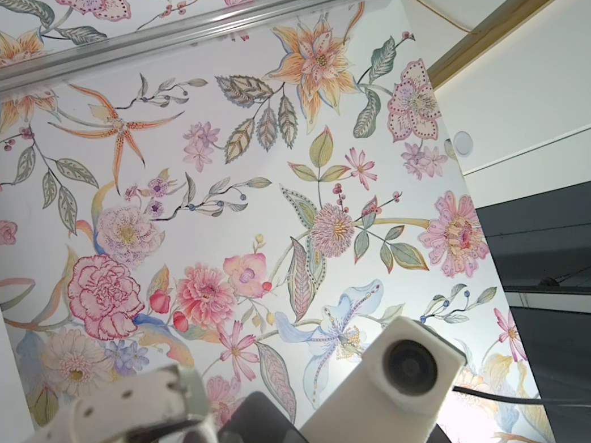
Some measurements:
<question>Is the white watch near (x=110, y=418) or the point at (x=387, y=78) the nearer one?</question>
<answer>The white watch near (x=110, y=418).</answer>
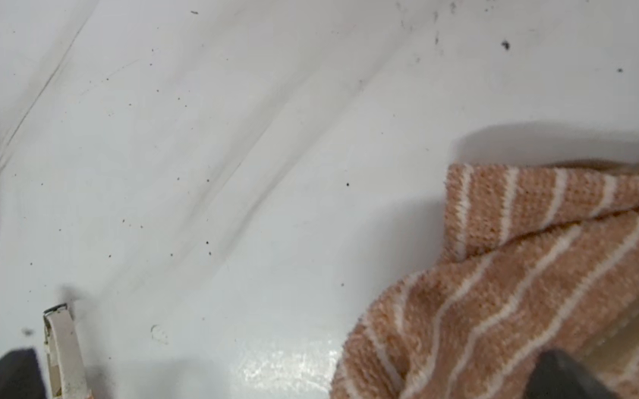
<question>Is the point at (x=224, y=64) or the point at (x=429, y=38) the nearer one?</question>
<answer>The point at (x=429, y=38).</answer>
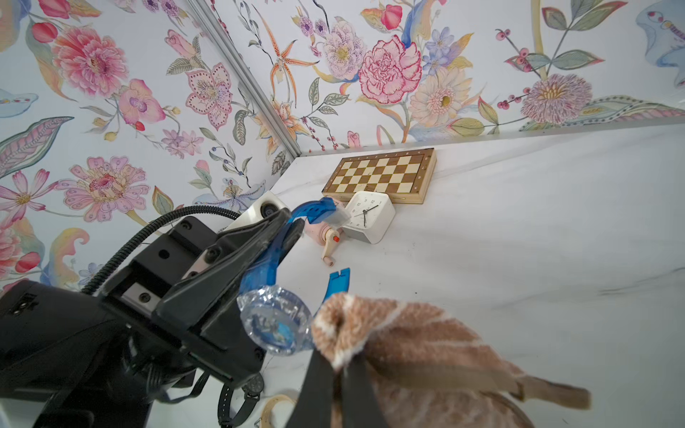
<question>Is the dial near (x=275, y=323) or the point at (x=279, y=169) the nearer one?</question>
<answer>The dial near (x=275, y=323).</answer>
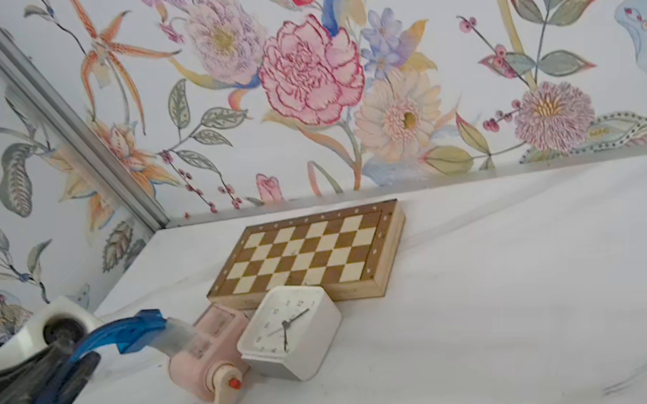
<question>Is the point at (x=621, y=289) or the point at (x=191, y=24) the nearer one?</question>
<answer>The point at (x=621, y=289).</answer>
